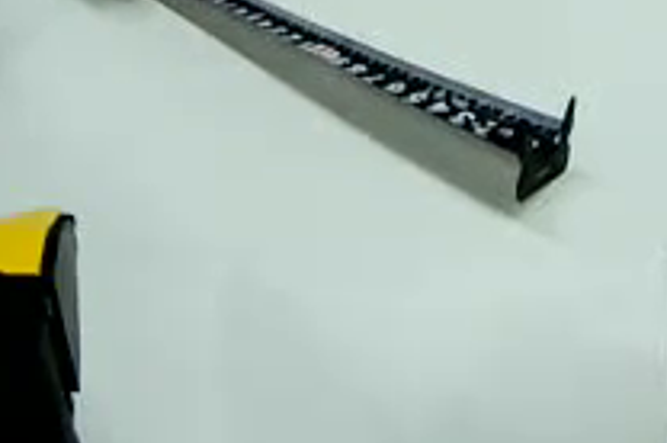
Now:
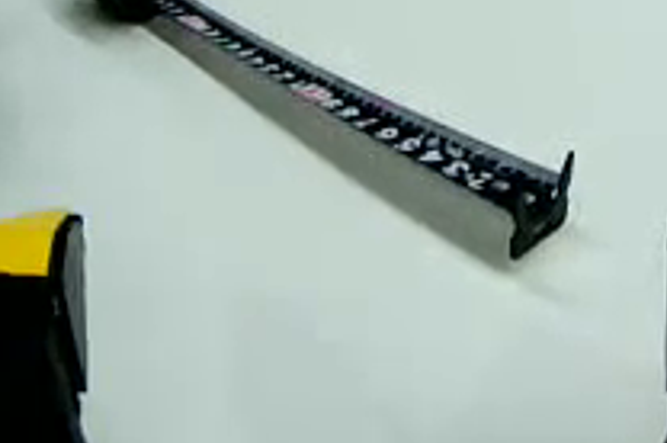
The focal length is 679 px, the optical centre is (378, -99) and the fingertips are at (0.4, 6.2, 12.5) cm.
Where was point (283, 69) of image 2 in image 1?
[290, 31]
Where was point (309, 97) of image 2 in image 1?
[317, 56]
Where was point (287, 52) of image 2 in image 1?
[292, 15]
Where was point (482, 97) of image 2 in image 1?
[484, 55]
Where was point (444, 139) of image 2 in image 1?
[450, 92]
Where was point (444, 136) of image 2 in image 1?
[449, 89]
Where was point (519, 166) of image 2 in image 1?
[522, 114]
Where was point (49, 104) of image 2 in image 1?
[56, 72]
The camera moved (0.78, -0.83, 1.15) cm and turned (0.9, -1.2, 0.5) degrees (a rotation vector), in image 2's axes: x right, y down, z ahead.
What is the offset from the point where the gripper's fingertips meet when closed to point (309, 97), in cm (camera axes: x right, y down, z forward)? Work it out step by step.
Same point in image 1: (317, 56)
Lens distortion: too large to triangulate
Estimated depth ≈ 23.3 cm
Right of the camera ≈ -2.5 cm
Down from the camera ≈ 6.9 cm
From the fingertips = (right, down, depth) - fingertips = (-2.5, 6.9, 23.3) - (0.4, 6.2, 12.5) = (-2.9, 0.7, 10.8) cm
Between the fingers? no
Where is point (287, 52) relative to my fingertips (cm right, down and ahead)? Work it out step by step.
Same point in image 1: (292, 15)
Lens distortion: small
With the camera's turn undone = (292, 15) rotated by (-0.9, 1.2, -0.5) degrees = (307, 26)
Parallax in y = 26 - 52 = -26 px
Pixels from centre = 26 - (-99) = 125 px
Depth = (focal length × move down - pixels from centre × move ahead) / parallax = (679 × (-0.83) - 125 × 1.15) / (-26) = (-563.57 - 143.75) / (-26) = -707.32 / (-26) = 27.2 cm
Right of the camera ≈ -3.8 cm
Down from the camera ≈ 6.2 cm
From the fingertips = (right, down, depth) - fingertips = (-3.8, 6.2, 27.2) - (0.4, 6.2, 12.5) = (-4.2, 0.0, 14.7) cm
Between the fingers? no
